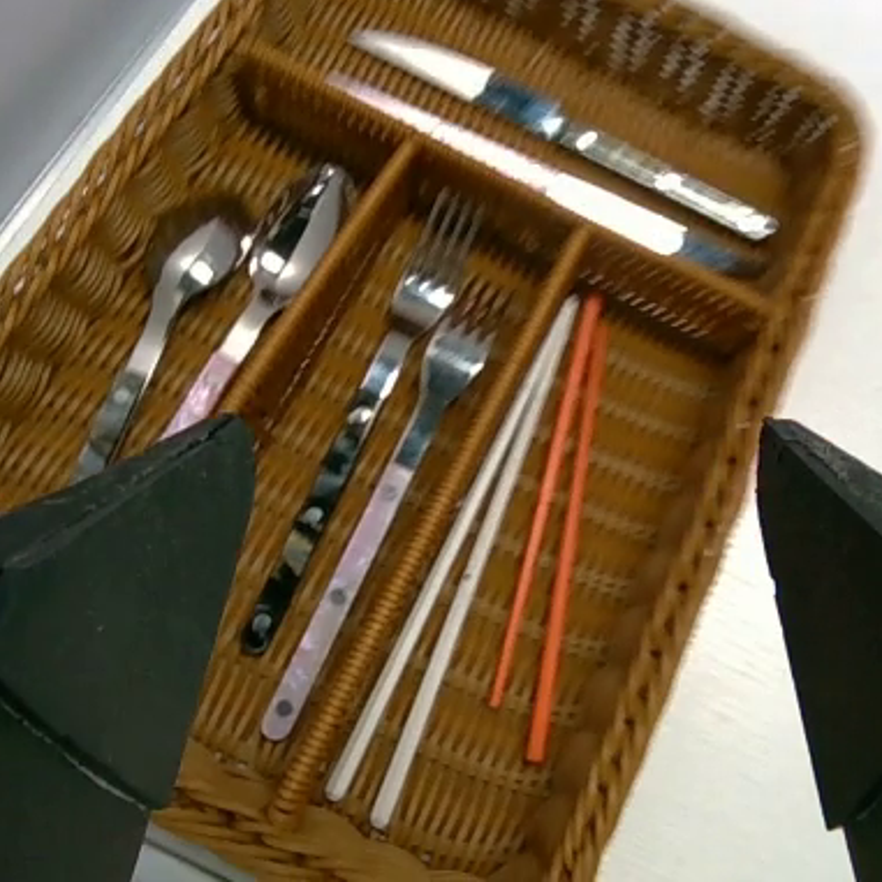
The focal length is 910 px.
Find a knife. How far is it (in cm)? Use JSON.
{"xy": [429, 61], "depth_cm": 46.2}
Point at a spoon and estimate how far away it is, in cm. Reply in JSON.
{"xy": [197, 239], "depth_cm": 41.0}
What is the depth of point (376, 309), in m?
0.421
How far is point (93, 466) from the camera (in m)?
0.366
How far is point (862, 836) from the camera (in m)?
0.100
